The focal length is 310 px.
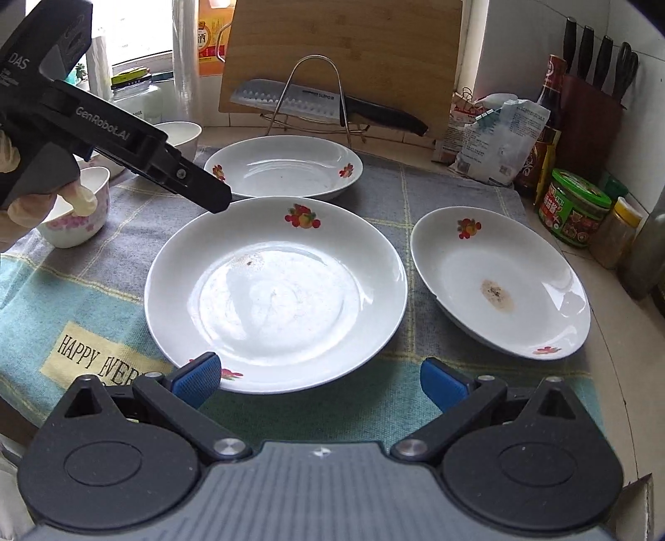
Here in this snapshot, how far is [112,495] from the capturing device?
0.111 feet

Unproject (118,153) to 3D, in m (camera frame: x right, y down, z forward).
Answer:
(-0.088, -0.056, 0.103)

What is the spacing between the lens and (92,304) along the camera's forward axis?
0.210 metres

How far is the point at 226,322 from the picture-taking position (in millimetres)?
206

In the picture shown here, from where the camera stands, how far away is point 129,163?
108 millimetres

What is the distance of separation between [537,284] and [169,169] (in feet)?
1.042

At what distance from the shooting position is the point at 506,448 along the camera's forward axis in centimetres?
4.9

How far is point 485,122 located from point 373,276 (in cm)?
33.5

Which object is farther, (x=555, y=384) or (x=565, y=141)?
(x=565, y=141)

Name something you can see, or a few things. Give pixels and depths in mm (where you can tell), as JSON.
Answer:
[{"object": "cutting board", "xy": [345, 58], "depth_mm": 363}, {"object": "stained plate", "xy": [501, 283], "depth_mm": 256}, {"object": "checked cloth", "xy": [96, 291], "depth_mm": 219}, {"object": "wire rack", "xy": [336, 83]}, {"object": "flowered bowl", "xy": [76, 220]}]

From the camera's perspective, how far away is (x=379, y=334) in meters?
0.184

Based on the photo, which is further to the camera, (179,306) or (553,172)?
(553,172)

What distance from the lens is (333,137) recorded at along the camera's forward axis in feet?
1.540

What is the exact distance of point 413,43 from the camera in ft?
1.106

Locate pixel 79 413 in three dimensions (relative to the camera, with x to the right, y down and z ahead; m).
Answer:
(-0.069, 0.036, 0.061)

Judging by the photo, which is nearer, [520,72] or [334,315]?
[334,315]

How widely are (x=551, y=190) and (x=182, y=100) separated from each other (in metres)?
0.605

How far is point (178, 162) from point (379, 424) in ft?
0.598
